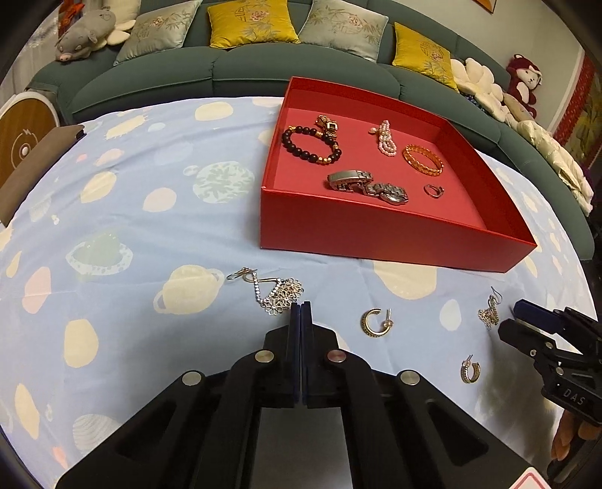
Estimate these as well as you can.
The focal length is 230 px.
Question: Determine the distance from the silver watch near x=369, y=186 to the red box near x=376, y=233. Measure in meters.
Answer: 0.079

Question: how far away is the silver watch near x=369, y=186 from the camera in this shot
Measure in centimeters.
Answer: 19.1

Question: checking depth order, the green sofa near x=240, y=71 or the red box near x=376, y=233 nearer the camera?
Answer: red box

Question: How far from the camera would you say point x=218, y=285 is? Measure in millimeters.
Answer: 128

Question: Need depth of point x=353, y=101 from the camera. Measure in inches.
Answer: 10.3

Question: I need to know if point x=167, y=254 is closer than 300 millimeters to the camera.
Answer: Yes

